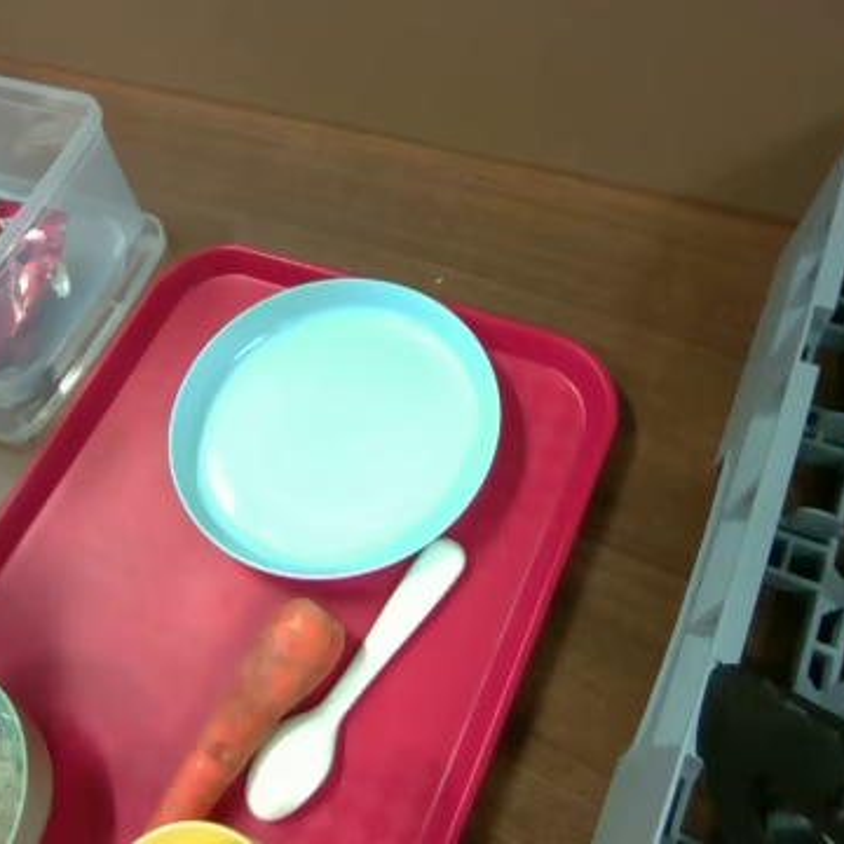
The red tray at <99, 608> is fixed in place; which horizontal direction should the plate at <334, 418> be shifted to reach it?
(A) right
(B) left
(B) left
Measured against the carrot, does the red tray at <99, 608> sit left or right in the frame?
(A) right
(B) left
(B) left
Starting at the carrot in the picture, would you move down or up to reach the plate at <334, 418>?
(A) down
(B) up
(B) up
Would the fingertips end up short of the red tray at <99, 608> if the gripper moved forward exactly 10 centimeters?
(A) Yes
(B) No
(A) Yes
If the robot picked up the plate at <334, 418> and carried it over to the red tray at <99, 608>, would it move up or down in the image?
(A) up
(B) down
(B) down
